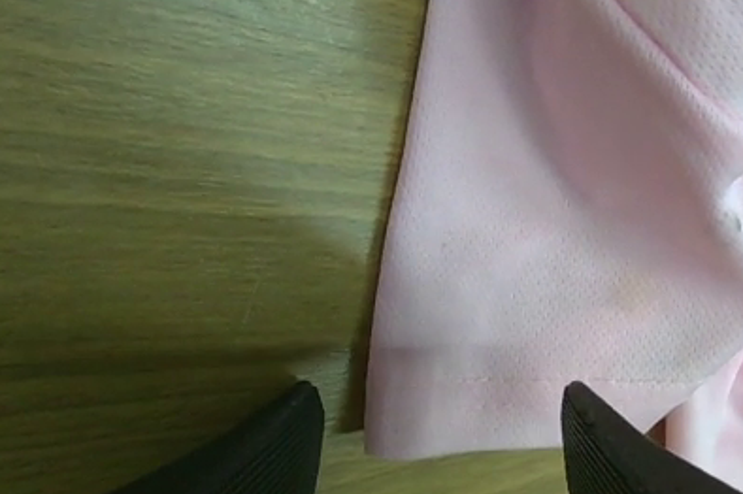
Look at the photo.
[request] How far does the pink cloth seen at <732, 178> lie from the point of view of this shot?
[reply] approximately 13.1 centimeters
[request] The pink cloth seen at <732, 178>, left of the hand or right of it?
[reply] right
